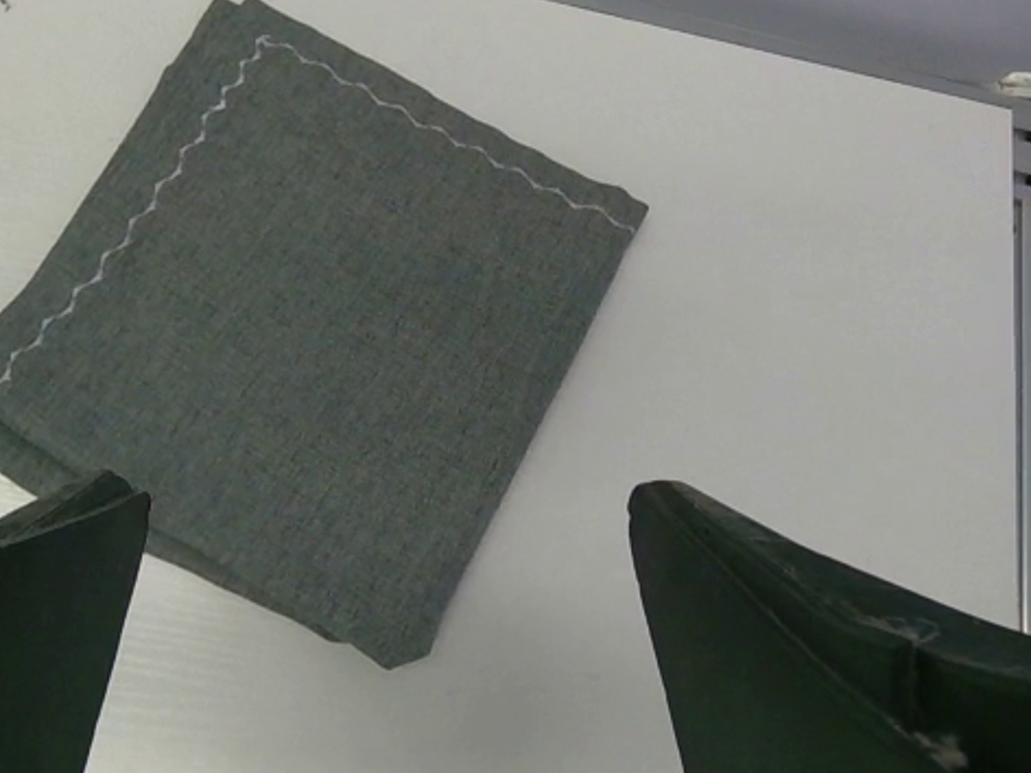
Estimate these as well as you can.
Q1. More than 10 cm wide: is that true of the cloth near (313, 302)?
A1. yes

Q2. How far off is the cloth near (313, 302) from whoever took this picture in centimeters? A rough figure will do.
A2. 42 cm

